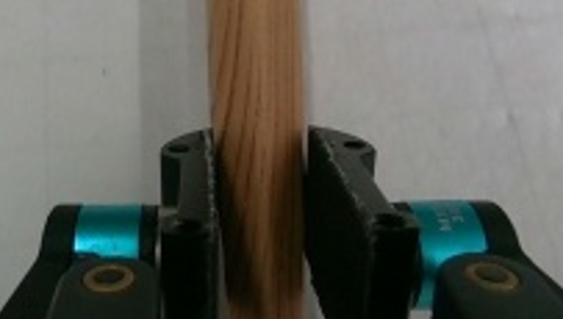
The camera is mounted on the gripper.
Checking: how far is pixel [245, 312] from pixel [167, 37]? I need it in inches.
Approx. 2.6 in
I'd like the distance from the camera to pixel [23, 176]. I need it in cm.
Approx. 11.5 cm
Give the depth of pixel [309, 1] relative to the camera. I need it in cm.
Approx. 13.6 cm
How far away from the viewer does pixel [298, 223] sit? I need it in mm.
Approx. 94 mm
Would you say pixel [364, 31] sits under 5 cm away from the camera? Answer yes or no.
No
